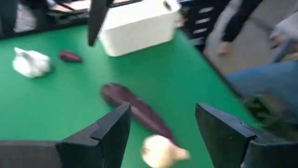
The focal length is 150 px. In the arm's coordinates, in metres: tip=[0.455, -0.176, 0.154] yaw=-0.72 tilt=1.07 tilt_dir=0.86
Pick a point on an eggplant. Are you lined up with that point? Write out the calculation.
Eggplant: at (140, 111)
Going straight down, the gripper lands at: (160, 157)
Error right in the picture: about -0.028 m
Error up in the picture: about 0.071 m
Picture right, in the arm's axes = (cos(yaw), sin(yaw)) = (cos(-0.72), sin(-0.72)) = (0.752, -0.659)
Picture up, in the arm's axes = (-sin(yaw), cos(yaw)) = (0.659, 0.752)
Move = error right * picture right + error up * picture up = -0.028 * (0.752, -0.659) + 0.071 * (0.659, 0.752) = (0.026, 0.072) m
Target = tip + move = (0.455, -0.176) + (0.026, 0.072) = (0.481, -0.104) m
Length of the move = sqrt(0.026^2 + 0.072^2) = 0.077 m
Lined up (within 0.02 m)? 0.077 >= 0.02, so no
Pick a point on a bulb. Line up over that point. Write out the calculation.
Bulb: at (163, 150)
Going straight down, the gripper lands at: (160, 157)
Error right in the picture: about 0.005 m
Error up in the picture: about 0.008 m
Picture right, in the arm's axes = (cos(yaw), sin(yaw)) = (cos(-0.72), sin(-0.72)) = (0.752, -0.659)
Picture up, in the arm's axes = (-sin(yaw), cos(yaw)) = (0.659, 0.752)
Move = error right * picture right + error up * picture up = 0.005 * (0.752, -0.659) + 0.008 * (0.659, 0.752) = (0.009, 0.003) m
Target = tip + move = (0.455, -0.176) + (0.009, 0.003) = (0.464, -0.173) m
Length of the move = sqrt(0.009^2 + 0.003^2) = 0.009 m
Lined up to begin with (within 0.02 m)? 0.009 < 0.02, so yes
